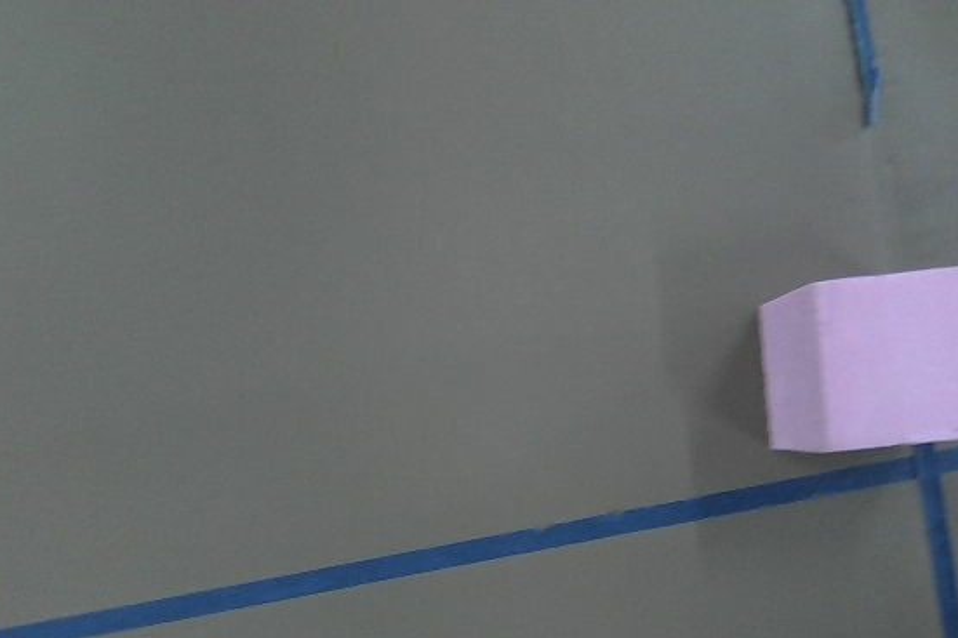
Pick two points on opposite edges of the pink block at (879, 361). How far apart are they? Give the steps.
Physical span ≈ 6.0 cm
Edges: (871, 276), (888, 446)
Apparent span = √((888 - 871)² + (446 - 276)²) = 171 px
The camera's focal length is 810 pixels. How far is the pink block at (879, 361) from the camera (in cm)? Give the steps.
Distance = focal length × physical span / apparent span = 810 × 6.0 / 171 = 28.4 cm
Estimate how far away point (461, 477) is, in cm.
34.0
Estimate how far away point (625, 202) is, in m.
0.34
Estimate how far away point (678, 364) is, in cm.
34.4
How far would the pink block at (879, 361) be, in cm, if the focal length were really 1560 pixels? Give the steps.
Distance = focal length × physical span / apparent span = 1560 × 6.0 / 171 = 54.7 cm
